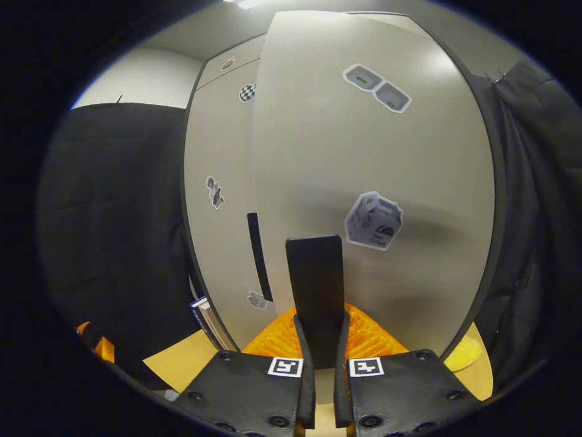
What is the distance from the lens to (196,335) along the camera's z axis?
0.445 meters

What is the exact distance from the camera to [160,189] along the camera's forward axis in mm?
1022

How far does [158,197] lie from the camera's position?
3.342 ft

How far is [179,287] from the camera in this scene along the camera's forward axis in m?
1.077

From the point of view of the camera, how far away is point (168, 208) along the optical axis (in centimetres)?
105.0

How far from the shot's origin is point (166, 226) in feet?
3.435

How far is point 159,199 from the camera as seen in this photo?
102.2 centimetres

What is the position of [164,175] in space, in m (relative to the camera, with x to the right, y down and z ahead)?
(-0.821, -0.309, 1.026)

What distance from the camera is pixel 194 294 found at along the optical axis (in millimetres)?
1112

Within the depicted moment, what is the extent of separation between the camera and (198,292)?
3.556 ft
